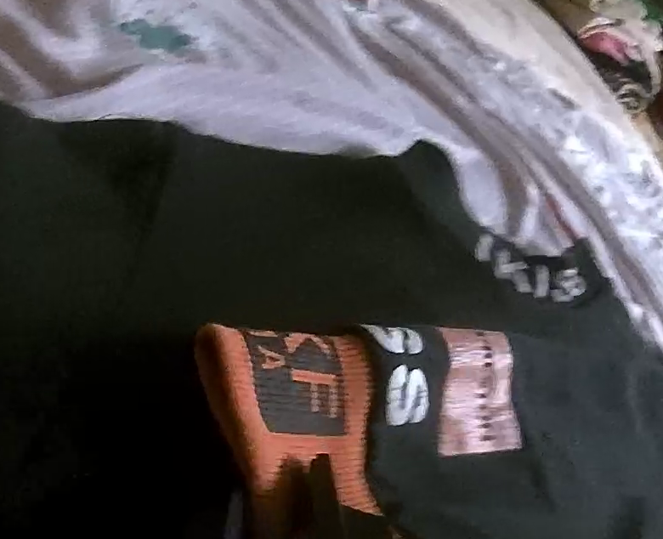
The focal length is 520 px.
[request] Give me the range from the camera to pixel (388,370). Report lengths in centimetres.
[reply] 14.8 centimetres
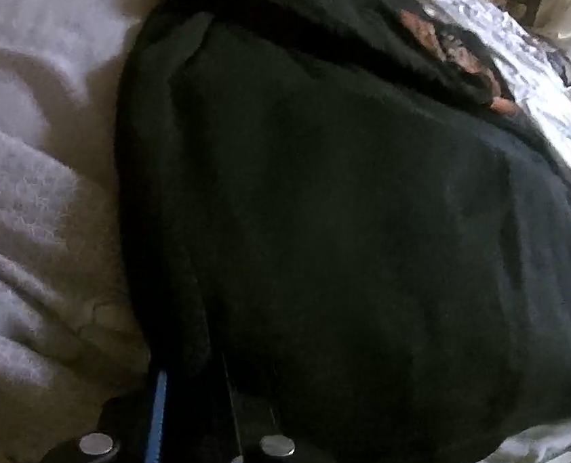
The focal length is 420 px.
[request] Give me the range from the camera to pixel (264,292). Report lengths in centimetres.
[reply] 13.9 centimetres
